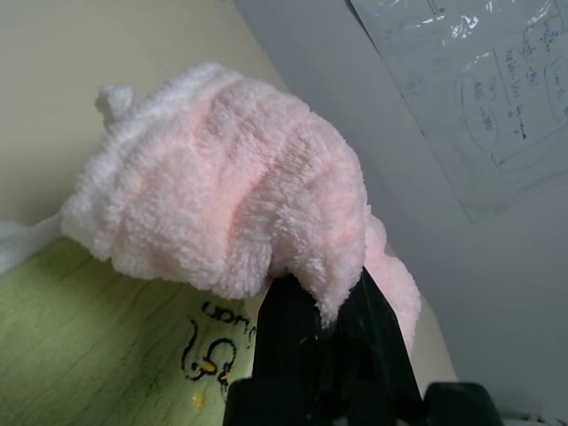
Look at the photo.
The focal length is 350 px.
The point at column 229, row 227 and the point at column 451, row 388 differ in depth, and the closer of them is the point at column 451, row 388.
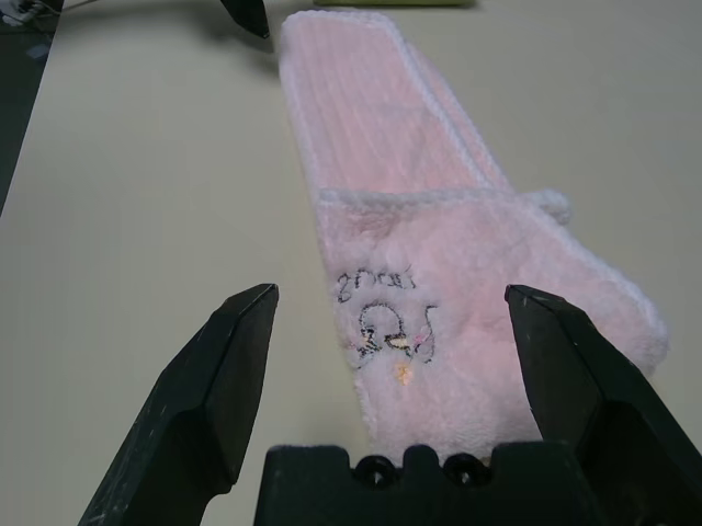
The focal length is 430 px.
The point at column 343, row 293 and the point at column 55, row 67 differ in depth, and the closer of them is the point at column 343, row 293.
